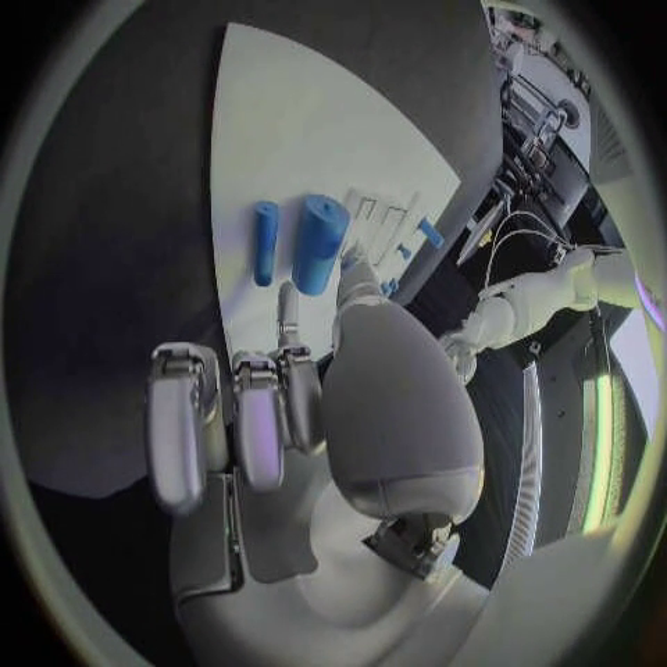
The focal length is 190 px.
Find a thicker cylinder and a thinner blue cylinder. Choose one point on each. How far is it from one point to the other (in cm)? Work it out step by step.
Thicker cylinder: at (318, 243), depth ≈ 12.0 cm
Thinner blue cylinder: at (264, 241), depth ≈ 10.4 cm
Difference across the image ≈ 3.2 cm
Depth difference = 12.0 - 10.4 = 1.6 cm
Total distance = √(difference across the image² + depth difference²) = √(3.2² + 1.6²) = 3.6 cm
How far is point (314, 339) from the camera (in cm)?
31.0
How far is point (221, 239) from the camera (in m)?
0.100
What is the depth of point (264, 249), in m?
0.108
